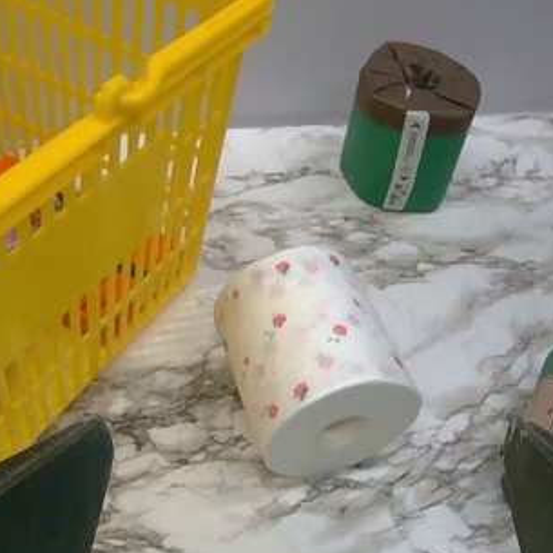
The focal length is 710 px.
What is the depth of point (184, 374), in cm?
52.3
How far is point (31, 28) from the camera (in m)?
0.499
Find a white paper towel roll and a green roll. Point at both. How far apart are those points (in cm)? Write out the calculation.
White paper towel roll: at (327, 388), depth ~ 41.1 cm
Green roll: at (416, 98), depth ~ 59.8 cm
Gap across the image ~ 24.6 cm
Depth gap = 59.8 - 41.1 = 18.7 cm
Straight-line distance = sqrt(gap across the image**2 + depth gap**2) = sqrt(24.6**2 + 18.7**2) = 30.9 cm
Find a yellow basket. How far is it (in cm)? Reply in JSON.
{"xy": [66, 38], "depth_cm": 49.1}
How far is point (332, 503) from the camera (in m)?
0.480
